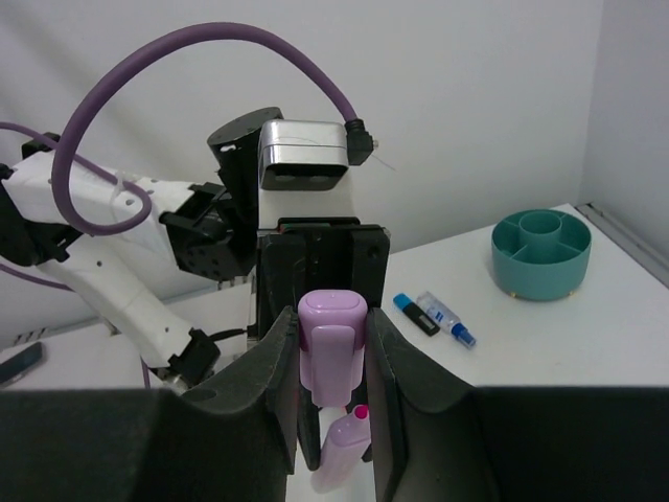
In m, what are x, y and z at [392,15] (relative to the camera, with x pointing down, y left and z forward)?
(-0.402, -0.089, 0.686)

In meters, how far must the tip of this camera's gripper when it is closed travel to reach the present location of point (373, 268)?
0.095

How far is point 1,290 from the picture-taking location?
894 mm

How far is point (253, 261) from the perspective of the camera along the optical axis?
0.347m

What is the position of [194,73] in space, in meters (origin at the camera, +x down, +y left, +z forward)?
(-0.309, 0.249, 0.701)

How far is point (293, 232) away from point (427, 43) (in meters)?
0.629

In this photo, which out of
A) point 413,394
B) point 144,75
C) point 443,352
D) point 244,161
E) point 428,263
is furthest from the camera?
point 428,263

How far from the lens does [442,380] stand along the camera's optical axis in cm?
8.2

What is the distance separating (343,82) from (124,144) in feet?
1.377

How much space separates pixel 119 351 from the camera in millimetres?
829

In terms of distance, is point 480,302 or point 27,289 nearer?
point 480,302

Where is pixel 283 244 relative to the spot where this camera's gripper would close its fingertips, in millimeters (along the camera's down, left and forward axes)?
(-28, 28, 72)

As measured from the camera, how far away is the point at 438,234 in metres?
0.955

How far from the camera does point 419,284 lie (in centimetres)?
77.5

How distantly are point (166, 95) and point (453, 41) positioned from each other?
0.513 metres

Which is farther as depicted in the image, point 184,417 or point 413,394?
point 413,394

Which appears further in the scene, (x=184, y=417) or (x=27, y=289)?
(x=27, y=289)

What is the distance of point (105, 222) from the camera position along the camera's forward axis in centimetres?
37.7

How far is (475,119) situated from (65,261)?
0.729 meters

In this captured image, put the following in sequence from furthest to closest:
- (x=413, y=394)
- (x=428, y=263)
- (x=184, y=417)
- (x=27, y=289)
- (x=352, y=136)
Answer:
(x=27, y=289) → (x=428, y=263) → (x=352, y=136) → (x=413, y=394) → (x=184, y=417)

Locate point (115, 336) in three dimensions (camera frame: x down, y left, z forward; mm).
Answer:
(176, 479, 870)

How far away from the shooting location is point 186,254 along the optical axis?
1.174ft

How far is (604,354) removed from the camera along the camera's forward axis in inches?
22.69

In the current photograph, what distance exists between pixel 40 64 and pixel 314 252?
0.706 meters

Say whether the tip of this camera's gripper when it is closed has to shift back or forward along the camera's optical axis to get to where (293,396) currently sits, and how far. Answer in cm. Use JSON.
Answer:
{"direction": "back", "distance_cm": 4.8}

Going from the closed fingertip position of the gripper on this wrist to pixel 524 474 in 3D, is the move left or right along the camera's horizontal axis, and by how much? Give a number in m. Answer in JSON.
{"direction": "right", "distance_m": 0.016}

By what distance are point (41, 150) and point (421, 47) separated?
60.2cm
